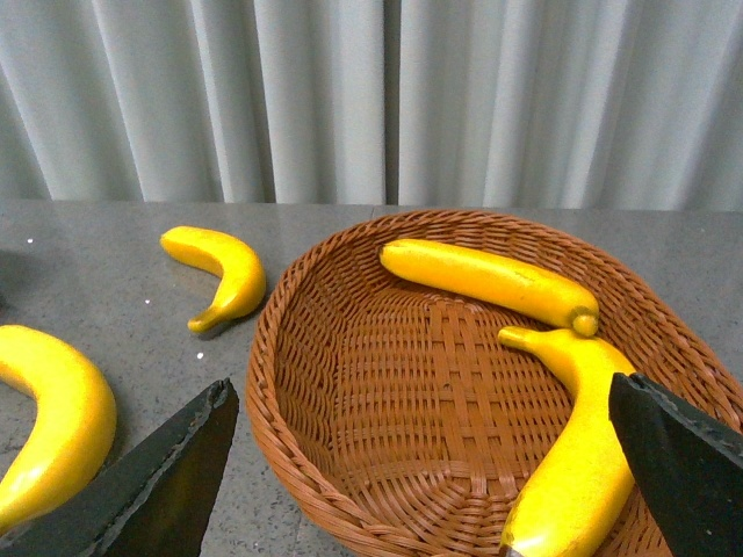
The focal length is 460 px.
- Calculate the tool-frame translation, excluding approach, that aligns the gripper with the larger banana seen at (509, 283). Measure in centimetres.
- right 9.8 cm; down 11.1 cm
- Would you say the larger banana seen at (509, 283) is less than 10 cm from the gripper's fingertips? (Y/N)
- N
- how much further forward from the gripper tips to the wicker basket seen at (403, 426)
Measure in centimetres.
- around 12.4 cm
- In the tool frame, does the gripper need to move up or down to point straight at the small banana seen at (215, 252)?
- down
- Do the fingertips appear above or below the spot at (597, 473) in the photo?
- above
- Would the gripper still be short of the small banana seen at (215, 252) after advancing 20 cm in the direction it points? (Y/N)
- Y
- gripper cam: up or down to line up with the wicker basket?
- down
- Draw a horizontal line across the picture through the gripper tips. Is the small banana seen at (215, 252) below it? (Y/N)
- N
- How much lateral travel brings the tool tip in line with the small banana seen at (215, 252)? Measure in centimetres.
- left 16.0 cm
